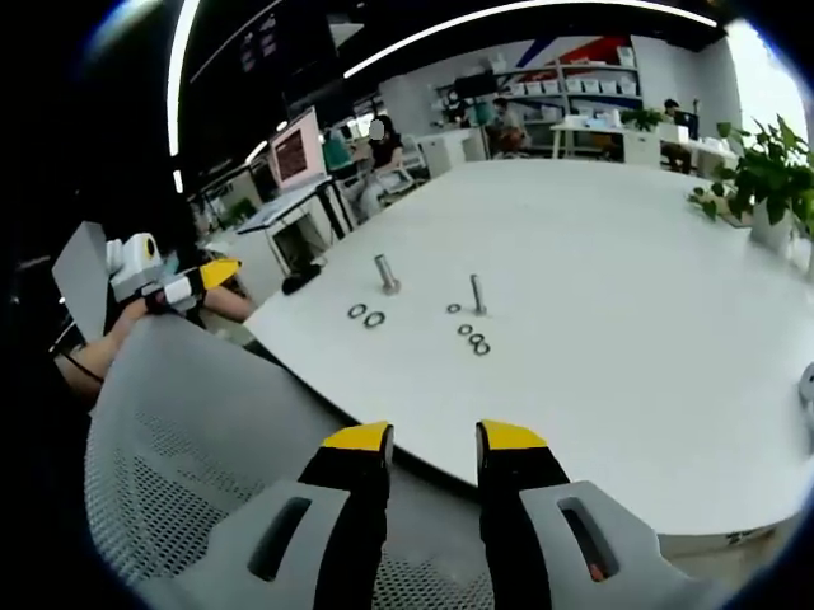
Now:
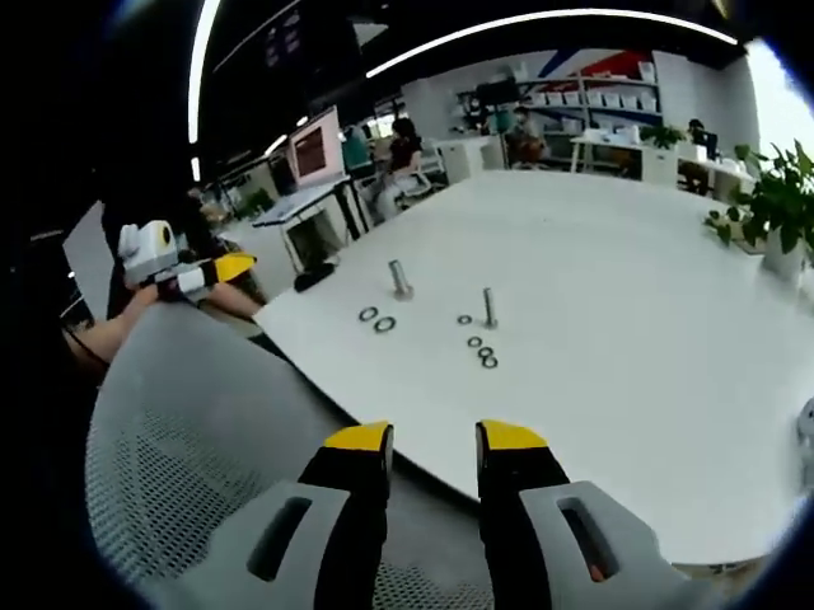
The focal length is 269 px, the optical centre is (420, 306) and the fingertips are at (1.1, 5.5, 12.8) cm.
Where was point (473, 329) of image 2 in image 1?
[463, 317]
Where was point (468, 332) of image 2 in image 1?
[458, 320]
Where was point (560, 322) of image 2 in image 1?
[549, 303]
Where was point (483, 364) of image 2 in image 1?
[474, 351]
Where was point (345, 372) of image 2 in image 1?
[338, 371]
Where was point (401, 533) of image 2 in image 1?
[402, 523]
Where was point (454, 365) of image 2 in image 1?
[445, 355]
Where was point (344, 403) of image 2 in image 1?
[339, 402]
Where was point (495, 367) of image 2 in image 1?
[487, 353]
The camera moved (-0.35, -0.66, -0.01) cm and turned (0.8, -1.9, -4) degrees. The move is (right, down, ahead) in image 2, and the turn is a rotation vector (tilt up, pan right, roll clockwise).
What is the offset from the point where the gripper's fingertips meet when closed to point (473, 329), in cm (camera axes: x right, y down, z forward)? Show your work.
Match in image 1: (463, 317)
Lens distortion: small
With the camera's turn undone = (463, 317) rotated by (-0.8, 1.9, 4) degrees = (471, 324)
Shift in y = 324 − 329 = -5 px, too small to triangulate
Depth ≈ 35.8 cm
Right of the camera ≈ 7.2 cm
Down from the camera ≈ 3.2 cm
From the fingertips = (right, down, depth) − fingertips = (7.2, 3.2, 35.8) − (1.1, 5.5, 12.8) = (6.1, -2.3, 23.0) cm
If I closed now, would that point be between the fingertips? no
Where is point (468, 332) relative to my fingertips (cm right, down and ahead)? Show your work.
Match in image 1: (458, 320)
Lens distortion: small
With the camera's turn undone = (458, 320) rotated by (-0.8, 1.9, 4) degrees = (466, 327)
Shift in y = 327 − 332 = -5 px, too small to triangulate
Depth ≈ 35.8 cm
Right of the camera ≈ 6.5 cm
Down from the camera ≈ 3.6 cm
From the fingertips = (right, down, depth) − fingertips = (6.5, 3.6, 35.8) − (1.1, 5.5, 12.8) = (5.4, -1.9, 23.0) cm
If I closed now, would that point be between the fingertips? no
